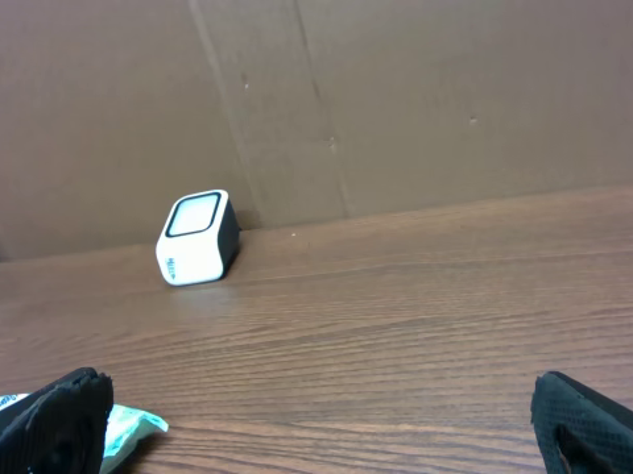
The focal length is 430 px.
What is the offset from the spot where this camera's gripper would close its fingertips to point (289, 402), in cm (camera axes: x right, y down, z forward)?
(-2.4, 9.9, 25.2)

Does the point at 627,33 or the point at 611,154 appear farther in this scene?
the point at 611,154

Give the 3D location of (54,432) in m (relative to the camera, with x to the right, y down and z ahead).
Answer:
(-0.047, 0.035, 0.078)

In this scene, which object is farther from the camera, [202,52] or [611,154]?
[202,52]

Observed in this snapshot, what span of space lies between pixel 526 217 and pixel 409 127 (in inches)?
7.52

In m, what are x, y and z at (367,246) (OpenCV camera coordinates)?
(0.066, 0.013, 0.554)

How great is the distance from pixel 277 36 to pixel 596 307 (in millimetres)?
481

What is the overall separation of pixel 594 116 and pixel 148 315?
60.1 centimetres

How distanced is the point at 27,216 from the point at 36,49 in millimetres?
349

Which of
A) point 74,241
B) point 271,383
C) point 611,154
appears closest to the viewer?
point 271,383

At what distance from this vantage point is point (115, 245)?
2.722 feet

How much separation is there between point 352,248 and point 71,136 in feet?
1.73

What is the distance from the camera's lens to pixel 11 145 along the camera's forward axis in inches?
30.98

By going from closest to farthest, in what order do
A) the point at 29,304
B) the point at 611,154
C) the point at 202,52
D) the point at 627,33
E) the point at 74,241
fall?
the point at 627,33 < the point at 611,154 < the point at 202,52 < the point at 29,304 < the point at 74,241

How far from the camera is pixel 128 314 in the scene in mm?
555

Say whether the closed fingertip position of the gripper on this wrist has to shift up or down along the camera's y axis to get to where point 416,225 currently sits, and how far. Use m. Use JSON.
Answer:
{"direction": "up", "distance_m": 0.050}

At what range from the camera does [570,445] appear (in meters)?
0.08

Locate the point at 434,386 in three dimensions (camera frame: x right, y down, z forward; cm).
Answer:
(9.0, 11.4, 32.2)

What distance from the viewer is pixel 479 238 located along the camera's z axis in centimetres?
50.0

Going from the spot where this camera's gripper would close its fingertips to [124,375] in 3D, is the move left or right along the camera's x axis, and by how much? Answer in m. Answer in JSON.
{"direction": "left", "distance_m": 0.196}

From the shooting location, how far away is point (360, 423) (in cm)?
31.0

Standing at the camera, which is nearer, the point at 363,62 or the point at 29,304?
the point at 363,62

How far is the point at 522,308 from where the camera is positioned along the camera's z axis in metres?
0.37

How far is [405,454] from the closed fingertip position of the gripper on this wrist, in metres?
0.22

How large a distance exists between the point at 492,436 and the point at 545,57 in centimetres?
43.5

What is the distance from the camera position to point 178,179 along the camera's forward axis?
71.3 cm

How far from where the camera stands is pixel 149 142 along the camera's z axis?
0.69 metres
